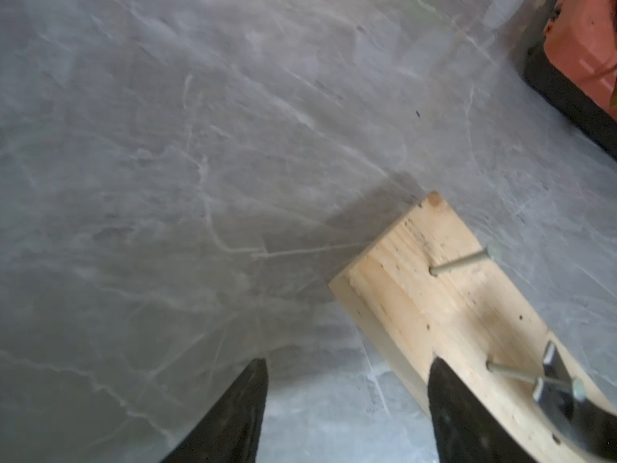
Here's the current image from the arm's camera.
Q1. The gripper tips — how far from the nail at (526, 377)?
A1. 82 mm

